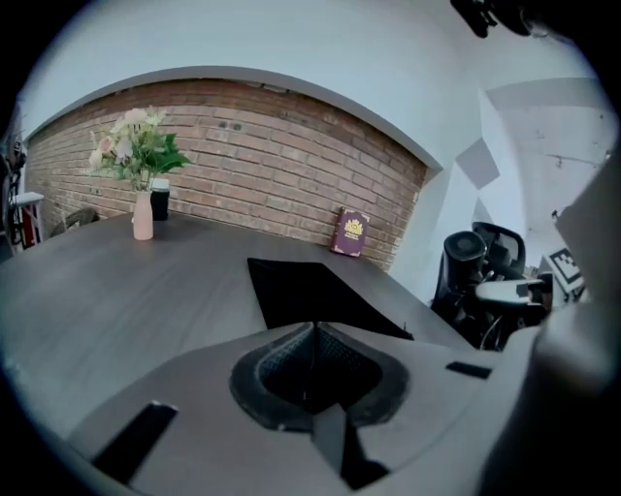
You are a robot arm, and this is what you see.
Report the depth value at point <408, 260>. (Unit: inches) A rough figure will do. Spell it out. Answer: Thirty-one inches
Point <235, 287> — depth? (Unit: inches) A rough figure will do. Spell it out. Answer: Ten inches
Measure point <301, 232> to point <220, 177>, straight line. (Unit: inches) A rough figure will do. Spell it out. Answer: Eighteen inches
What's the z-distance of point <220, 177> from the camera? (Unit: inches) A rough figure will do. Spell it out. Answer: Twenty-two inches
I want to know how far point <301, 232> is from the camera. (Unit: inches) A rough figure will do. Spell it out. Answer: Twenty-eight inches
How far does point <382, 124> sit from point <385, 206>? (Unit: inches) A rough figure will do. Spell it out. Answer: Seventeen inches
